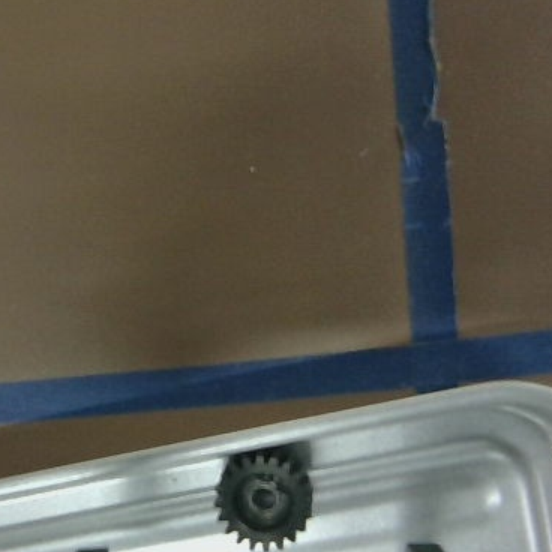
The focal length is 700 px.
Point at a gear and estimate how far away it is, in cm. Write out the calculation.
Position in the image: (266, 492)
Edge pixels: (263, 452), (263, 548)
Span in the image = 548 − 452 = 96 px
True span ≈ 2.1 cm
Distance = focal length × true span / span in the image = 700 × 2.1 / 96 = 15.3 cm
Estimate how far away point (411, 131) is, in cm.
14.8
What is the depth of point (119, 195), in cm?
15.7
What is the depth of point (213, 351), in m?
0.160
